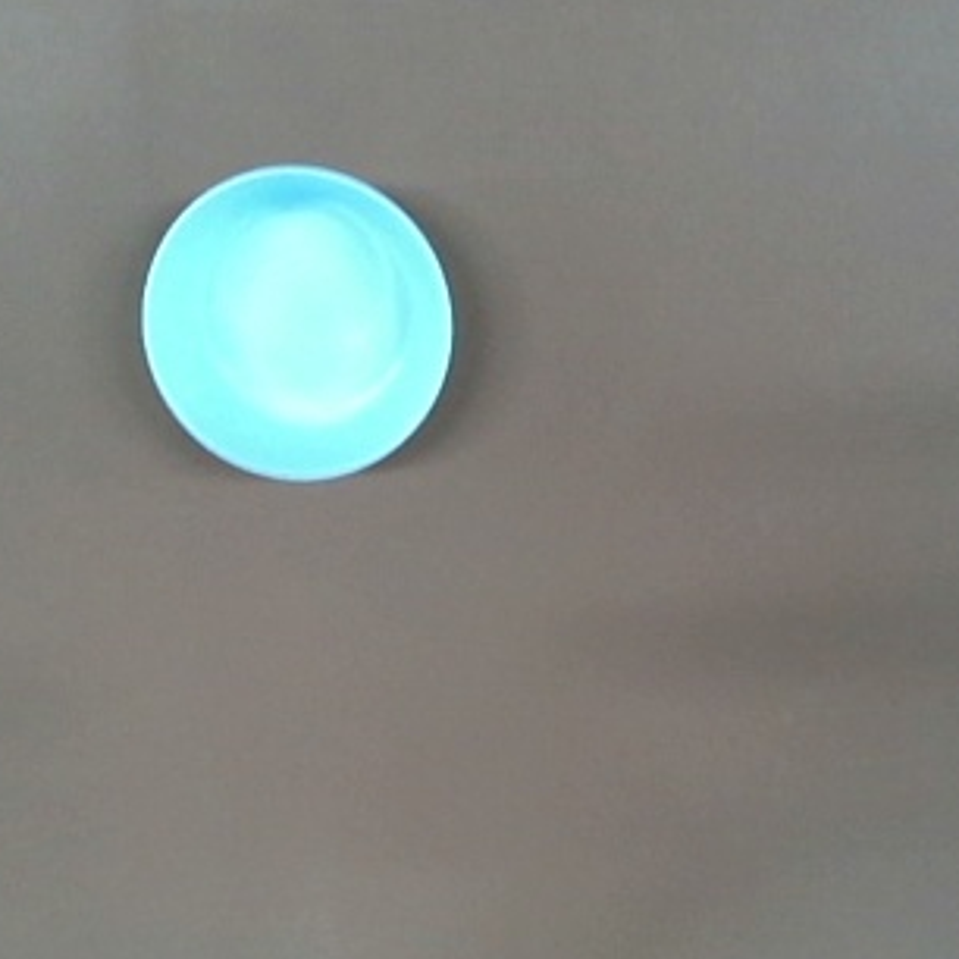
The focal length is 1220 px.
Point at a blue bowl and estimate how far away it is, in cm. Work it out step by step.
Pixel: (299, 318)
Edge pixels: (297, 167), (297, 481)
Apparent size = 481 - 167 = 314 px
Actual size ≈ 12.2 cm
Distance from the camera = focal length · actual size / apparent size = 1220 · 12.2 / 314 = 47.4 cm
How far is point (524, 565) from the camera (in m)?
0.555
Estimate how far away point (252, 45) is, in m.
0.478
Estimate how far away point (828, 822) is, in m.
0.605
